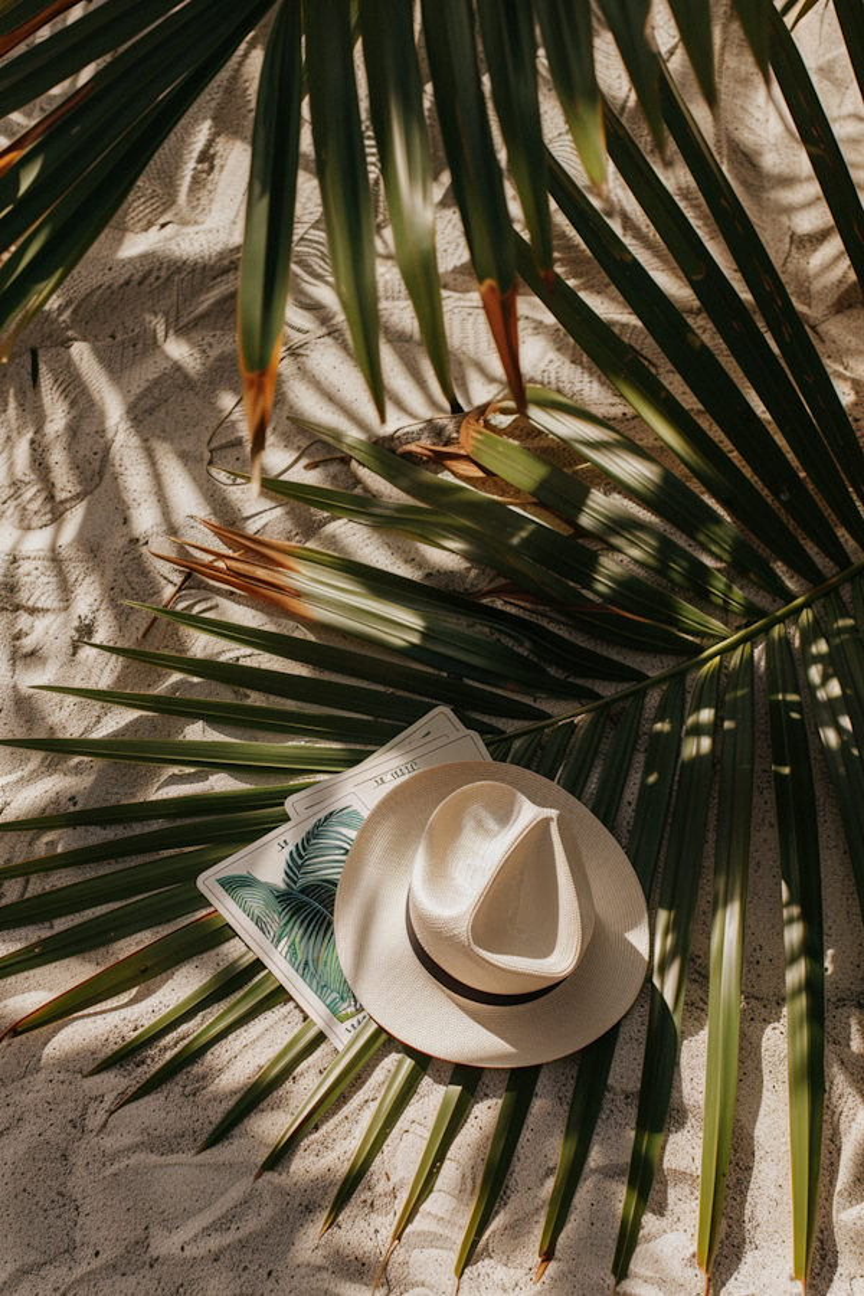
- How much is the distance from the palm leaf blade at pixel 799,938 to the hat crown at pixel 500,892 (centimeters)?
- 29.5 cm.
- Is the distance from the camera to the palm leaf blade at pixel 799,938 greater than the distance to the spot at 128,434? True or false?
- False.
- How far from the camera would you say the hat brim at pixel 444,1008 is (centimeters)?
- 109.5 cm.
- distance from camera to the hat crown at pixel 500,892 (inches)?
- 39.8 in.
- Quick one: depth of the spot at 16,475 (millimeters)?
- 1530 mm.
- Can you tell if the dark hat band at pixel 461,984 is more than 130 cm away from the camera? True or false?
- False.
